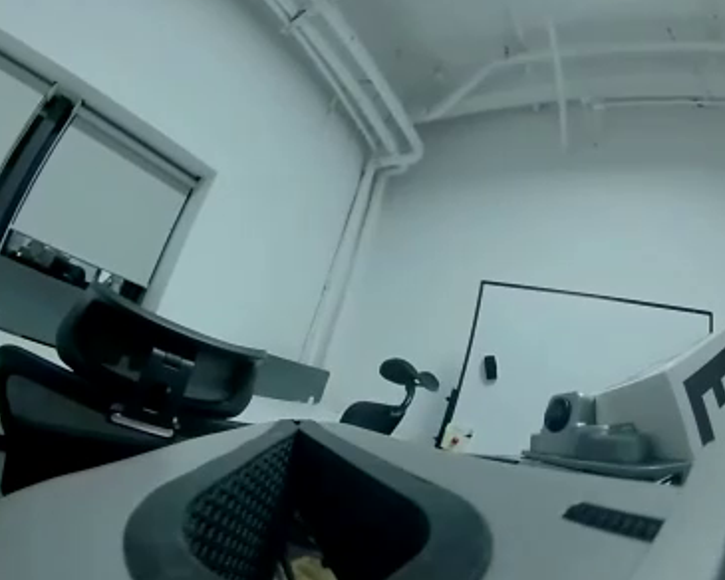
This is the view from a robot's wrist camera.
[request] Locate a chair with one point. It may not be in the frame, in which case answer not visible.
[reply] 116,382
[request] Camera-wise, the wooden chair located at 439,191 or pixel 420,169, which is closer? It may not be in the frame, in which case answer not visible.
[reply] not visible
